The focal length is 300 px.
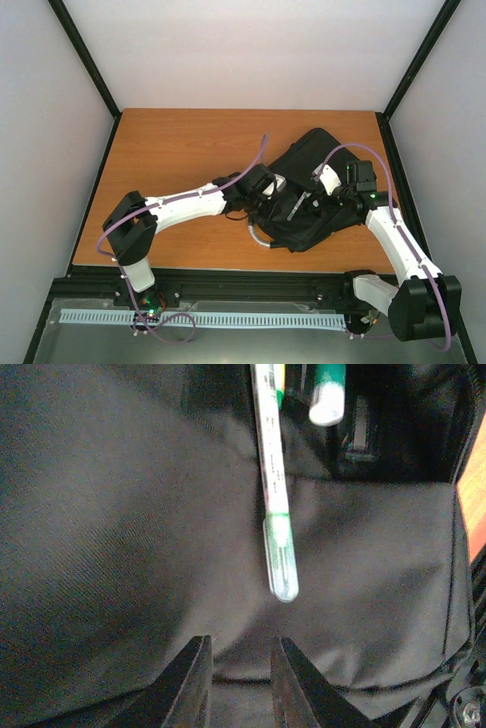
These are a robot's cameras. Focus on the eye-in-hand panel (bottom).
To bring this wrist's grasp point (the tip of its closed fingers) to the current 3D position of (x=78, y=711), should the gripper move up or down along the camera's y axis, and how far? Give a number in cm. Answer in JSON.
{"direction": "down", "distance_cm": 2.8}

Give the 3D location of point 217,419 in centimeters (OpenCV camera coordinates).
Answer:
(-1.1, -6.4, 14.8)

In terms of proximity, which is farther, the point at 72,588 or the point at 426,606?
the point at 426,606

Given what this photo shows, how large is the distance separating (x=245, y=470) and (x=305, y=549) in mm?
51

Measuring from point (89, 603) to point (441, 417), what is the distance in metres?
0.192

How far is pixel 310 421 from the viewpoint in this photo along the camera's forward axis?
0.588ft

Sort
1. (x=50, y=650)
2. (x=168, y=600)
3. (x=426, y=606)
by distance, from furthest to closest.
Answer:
(x=426, y=606)
(x=168, y=600)
(x=50, y=650)

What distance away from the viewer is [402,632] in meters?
0.148

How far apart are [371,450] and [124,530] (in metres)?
0.150

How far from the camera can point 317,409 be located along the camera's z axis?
175 millimetres

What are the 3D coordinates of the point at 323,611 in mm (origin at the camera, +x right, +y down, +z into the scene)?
(43, 33, 153)

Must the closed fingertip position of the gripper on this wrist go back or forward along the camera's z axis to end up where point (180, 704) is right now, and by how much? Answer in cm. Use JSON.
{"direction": "back", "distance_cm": 3.8}

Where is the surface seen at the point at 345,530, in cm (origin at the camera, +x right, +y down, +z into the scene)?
(5.6, -0.9, 15.6)

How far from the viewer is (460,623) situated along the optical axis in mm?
154

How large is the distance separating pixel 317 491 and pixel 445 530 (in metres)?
0.069

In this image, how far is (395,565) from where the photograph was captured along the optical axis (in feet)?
0.503

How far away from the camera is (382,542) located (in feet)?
0.504

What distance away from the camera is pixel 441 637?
0.150 metres

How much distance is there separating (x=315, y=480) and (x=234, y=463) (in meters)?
0.048

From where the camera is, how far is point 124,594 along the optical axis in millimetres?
117

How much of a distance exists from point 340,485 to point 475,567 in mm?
245

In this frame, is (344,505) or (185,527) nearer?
(185,527)

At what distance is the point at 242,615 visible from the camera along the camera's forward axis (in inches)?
5.63

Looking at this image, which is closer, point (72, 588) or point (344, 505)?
point (72, 588)

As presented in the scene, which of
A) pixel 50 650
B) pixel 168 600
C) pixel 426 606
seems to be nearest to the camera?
pixel 50 650

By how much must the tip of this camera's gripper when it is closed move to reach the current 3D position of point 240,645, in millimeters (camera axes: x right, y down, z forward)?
(-1, 11, 44)

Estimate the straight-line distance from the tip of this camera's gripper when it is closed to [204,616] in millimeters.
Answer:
44
